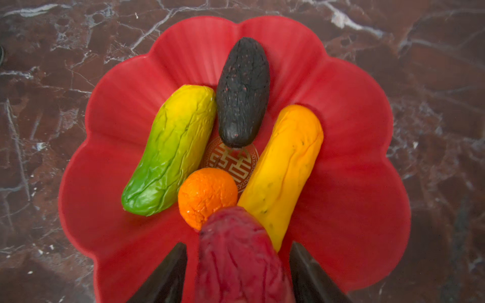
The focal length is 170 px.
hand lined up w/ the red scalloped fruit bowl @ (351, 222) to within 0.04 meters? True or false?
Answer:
False
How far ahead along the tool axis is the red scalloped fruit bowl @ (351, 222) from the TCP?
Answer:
0.027 meters
